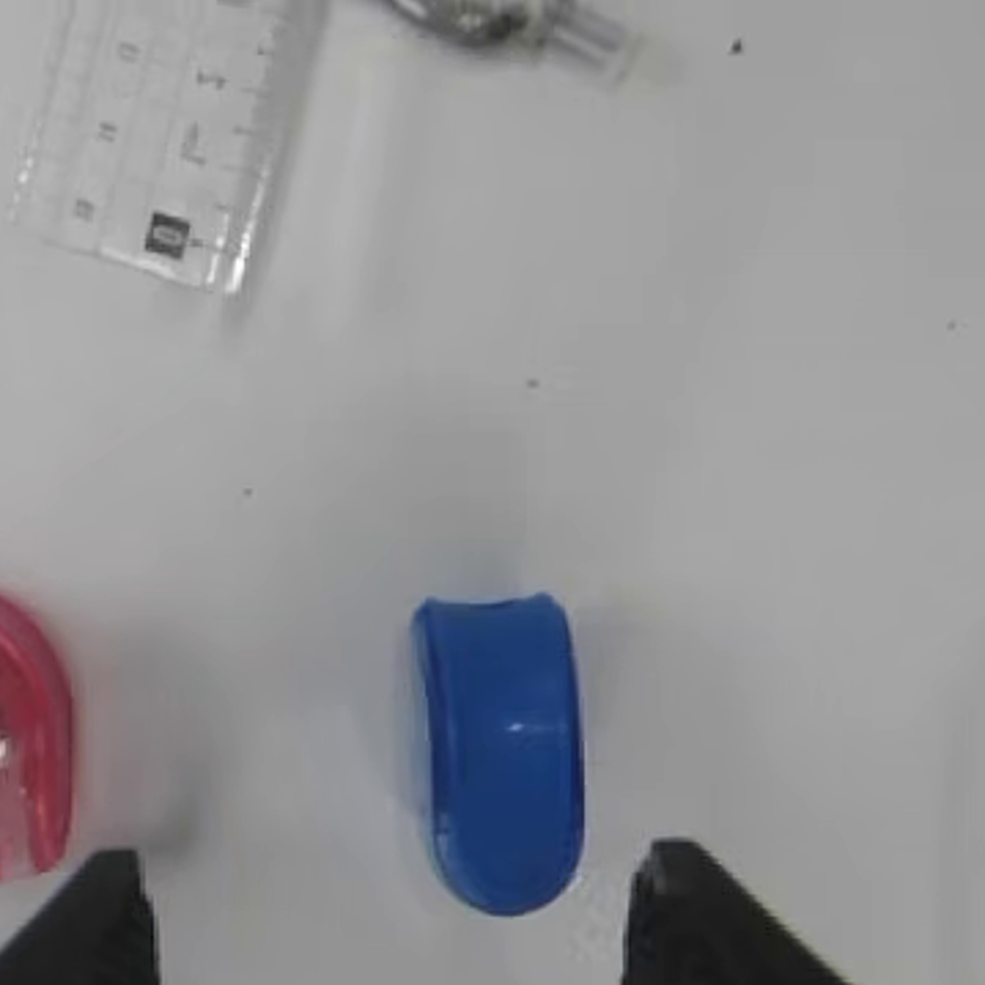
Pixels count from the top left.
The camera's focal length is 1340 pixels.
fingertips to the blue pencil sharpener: 2 inches
